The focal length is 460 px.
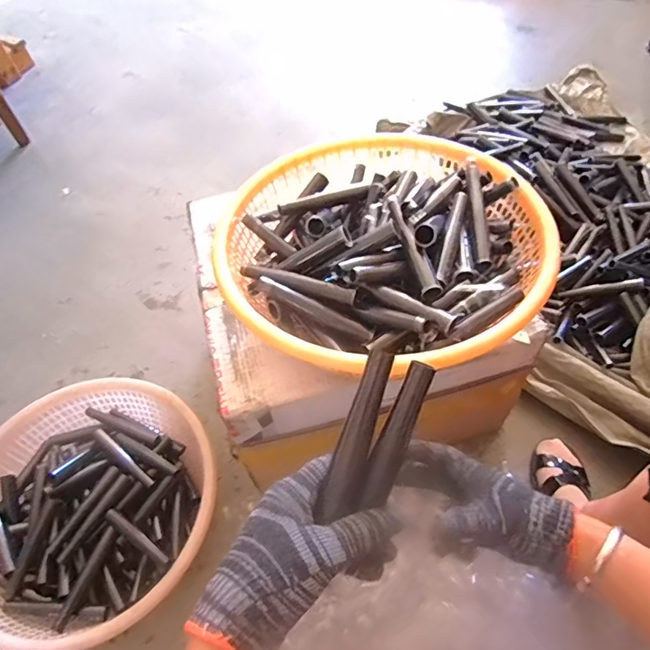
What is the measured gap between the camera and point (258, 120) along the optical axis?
1424mm

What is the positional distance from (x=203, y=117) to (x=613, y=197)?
112.2 centimetres

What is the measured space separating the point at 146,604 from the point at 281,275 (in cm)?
48.2

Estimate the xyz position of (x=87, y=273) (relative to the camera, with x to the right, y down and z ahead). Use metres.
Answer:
(-0.574, -0.122, 1.144)

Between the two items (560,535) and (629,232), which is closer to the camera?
(560,535)

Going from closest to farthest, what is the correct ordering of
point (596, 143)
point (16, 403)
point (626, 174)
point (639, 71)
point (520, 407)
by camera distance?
point (520, 407)
point (16, 403)
point (626, 174)
point (596, 143)
point (639, 71)

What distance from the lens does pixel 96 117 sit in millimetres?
1725

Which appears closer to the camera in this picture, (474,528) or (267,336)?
(474,528)

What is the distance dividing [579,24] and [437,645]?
202.8 cm

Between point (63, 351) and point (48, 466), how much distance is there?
0.334 m

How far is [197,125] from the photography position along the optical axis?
1416mm

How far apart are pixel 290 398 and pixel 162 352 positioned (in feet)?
1.691

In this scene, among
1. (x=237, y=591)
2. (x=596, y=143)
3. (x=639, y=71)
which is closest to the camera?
(x=237, y=591)

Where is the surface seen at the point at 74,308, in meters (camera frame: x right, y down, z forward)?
(-0.580, -0.034, 1.089)

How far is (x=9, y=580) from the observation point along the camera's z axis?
0.658m

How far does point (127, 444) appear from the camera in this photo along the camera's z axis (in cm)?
79.1

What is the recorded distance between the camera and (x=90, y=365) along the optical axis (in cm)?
99.3

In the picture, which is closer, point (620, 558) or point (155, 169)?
point (620, 558)

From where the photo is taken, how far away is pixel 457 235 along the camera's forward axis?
58.4 centimetres

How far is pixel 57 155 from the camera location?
1538 millimetres

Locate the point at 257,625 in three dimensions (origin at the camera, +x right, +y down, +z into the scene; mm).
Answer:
(-37, 162, 239)

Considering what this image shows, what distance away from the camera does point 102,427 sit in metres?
0.818

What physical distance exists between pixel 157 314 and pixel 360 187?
0.608 metres
